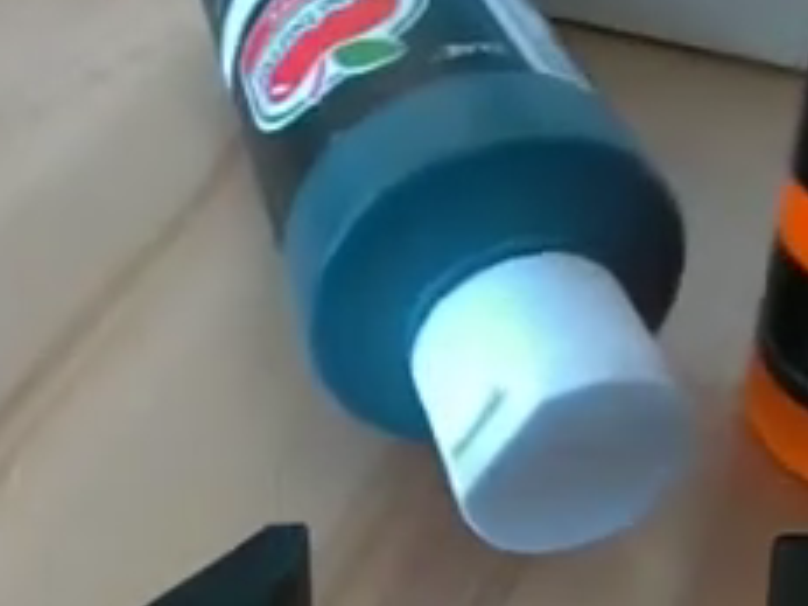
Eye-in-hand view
**Question:** If this photo were rotated 180 degrees, which would then sit nearer the bottom edge, the teal paint bottle seen at (473, 211) or the white cap seen at (543, 380)?
**Answer:** the teal paint bottle

**Question:** Compared with the spot now at the image centre, does the white cap seen at (543, 380) slip out of the picture earlier or later when the camera turns right?
**Answer:** later

